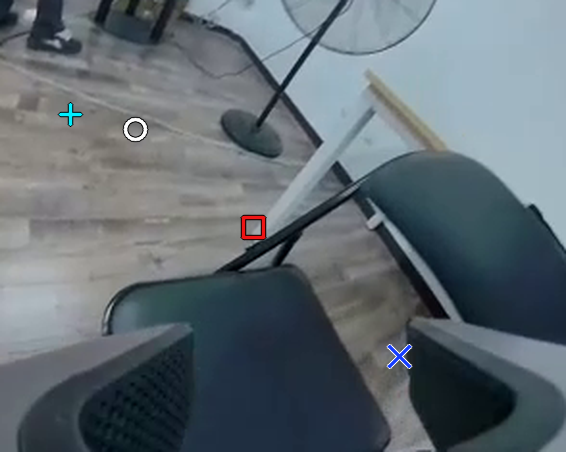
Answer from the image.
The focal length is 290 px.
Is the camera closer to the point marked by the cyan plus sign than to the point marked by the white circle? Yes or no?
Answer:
yes
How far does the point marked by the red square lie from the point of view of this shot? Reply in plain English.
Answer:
From where the picture was taken, the point marked by the red square is about 1.217m away.
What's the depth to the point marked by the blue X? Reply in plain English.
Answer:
The depth of the point marked by the blue X is 1.210m.
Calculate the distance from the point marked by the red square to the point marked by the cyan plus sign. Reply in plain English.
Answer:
The Euclidean distance from the point marked by the red square to the point marked by the cyan plus sign measures 0.891m.
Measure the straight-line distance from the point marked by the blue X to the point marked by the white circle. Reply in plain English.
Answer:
From the point marked by the blue X to the point marked by the white circle it is 1.537m.
